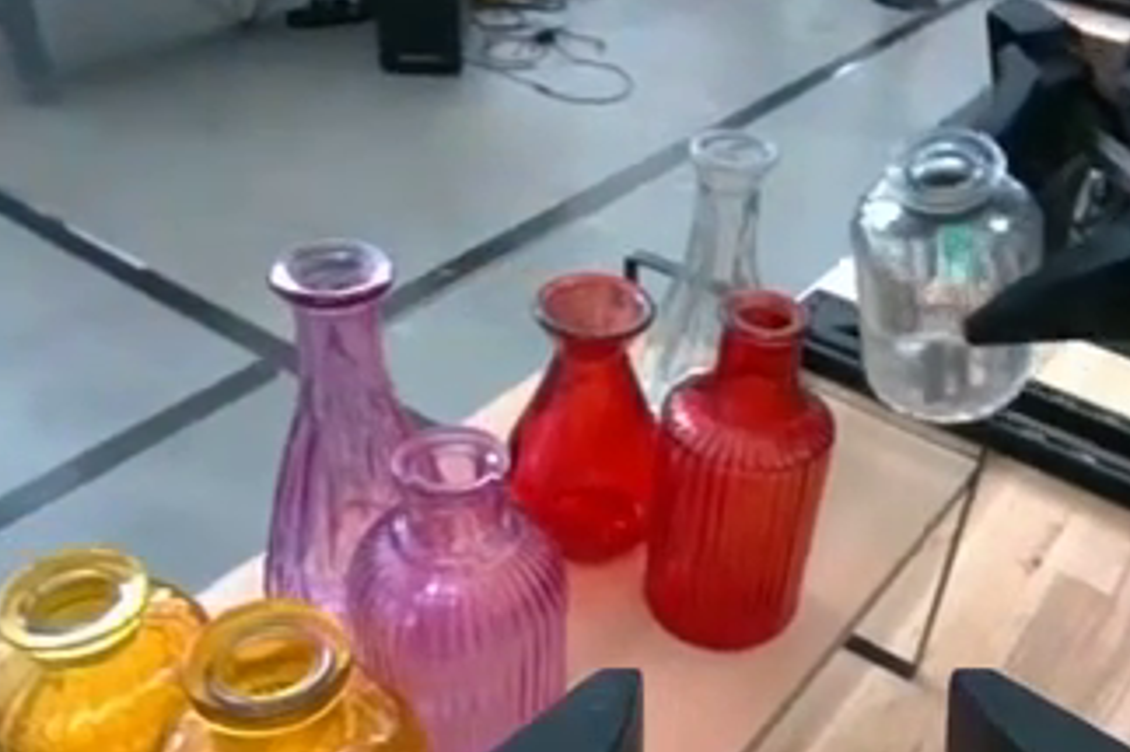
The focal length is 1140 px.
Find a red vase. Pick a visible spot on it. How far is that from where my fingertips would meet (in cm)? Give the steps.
Where the fingertips would meet: at (811, 722), depth ≈ 11.0 cm
Red vase: at (743, 456), depth ≈ 36.7 cm
Ahead = object depth − fingertip depth = 36.7 − 11.0 = 25.7 cm
Right of the fingertips ≈ 0.2 cm
Down from the fingertips ≈ -4.1 cm
Straight-line distance = √(ahead² + right² + down²) = √(25.7² + 0.2² + (-4.1)²) = 26.0 cm
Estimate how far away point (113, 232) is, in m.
2.56
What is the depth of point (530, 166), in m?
3.04
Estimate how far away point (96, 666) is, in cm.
27.5
